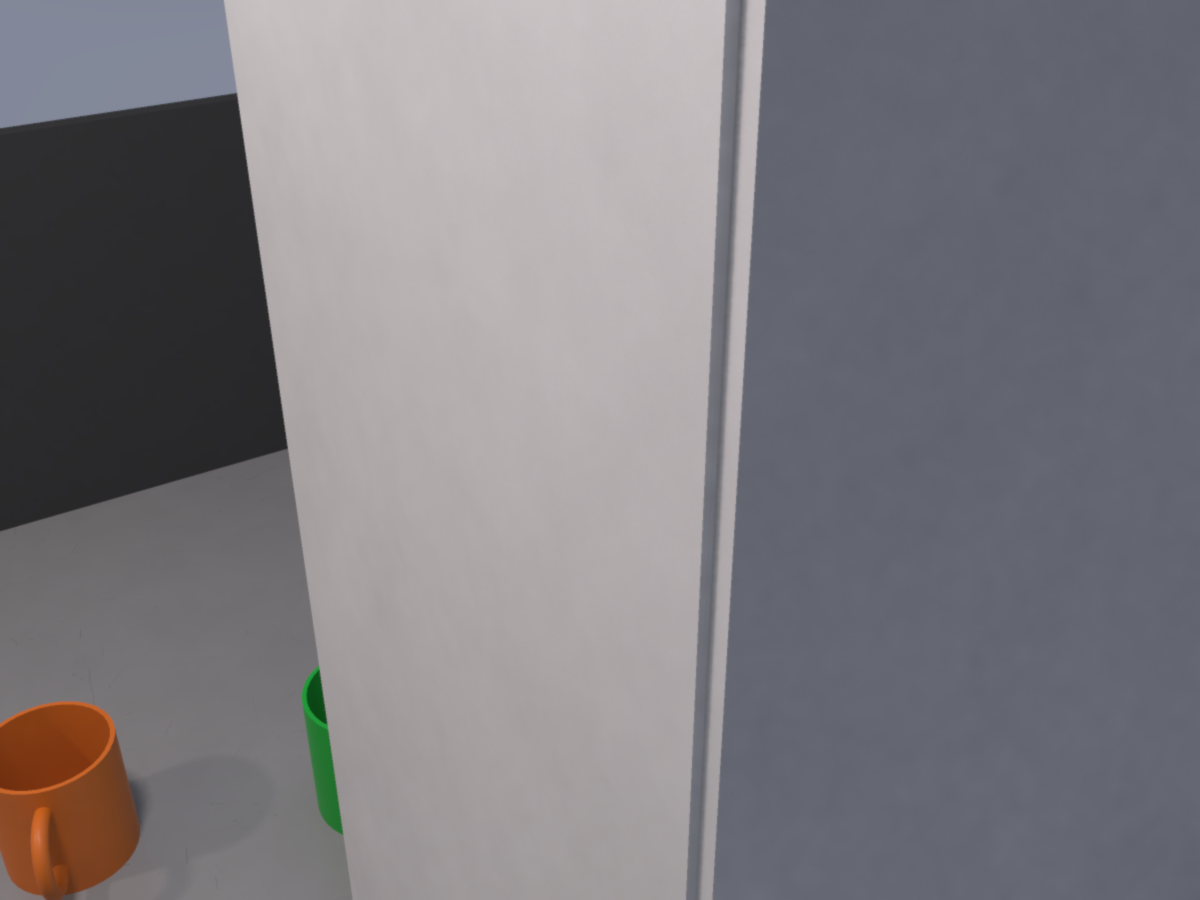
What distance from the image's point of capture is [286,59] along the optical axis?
48.1 centimetres

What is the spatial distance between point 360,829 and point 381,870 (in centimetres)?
2.9

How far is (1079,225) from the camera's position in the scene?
0.322m

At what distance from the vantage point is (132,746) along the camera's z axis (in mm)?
929

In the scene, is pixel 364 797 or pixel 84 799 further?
pixel 84 799

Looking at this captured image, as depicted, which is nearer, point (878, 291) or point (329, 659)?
point (878, 291)

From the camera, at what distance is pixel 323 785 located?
844 millimetres

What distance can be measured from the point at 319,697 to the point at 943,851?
0.535m

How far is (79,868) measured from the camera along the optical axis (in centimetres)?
80.8

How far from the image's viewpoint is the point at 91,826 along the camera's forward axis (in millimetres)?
801

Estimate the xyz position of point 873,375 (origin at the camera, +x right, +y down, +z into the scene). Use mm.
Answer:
(65, -18, 306)

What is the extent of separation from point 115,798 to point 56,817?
0.040 metres

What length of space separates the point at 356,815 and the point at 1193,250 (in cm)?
54.2

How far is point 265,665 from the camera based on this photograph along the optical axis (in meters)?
1.007

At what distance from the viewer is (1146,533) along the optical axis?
0.407 meters

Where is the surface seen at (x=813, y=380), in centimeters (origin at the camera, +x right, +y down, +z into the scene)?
(4.9, -1.6, 29.5)

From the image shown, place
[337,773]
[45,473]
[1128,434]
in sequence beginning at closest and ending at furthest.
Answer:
[1128,434]
[337,773]
[45,473]

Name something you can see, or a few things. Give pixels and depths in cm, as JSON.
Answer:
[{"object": "mug", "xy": [70, 811], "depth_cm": 78.6}]
